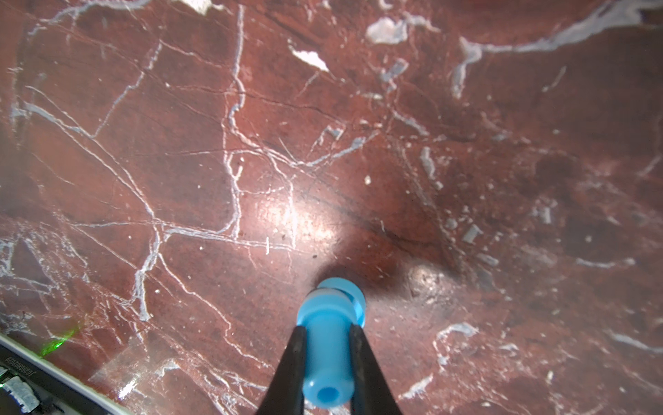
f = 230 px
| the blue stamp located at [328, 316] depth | 9.1 centimetres |
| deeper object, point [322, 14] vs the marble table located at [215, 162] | The marble table located at [215, 162] |
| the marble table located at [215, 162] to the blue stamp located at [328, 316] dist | 8.2 centimetres |
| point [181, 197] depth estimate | 12.2 centimetres |
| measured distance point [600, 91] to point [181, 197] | 16.8 centimetres |
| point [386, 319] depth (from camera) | 11.2 centimetres |
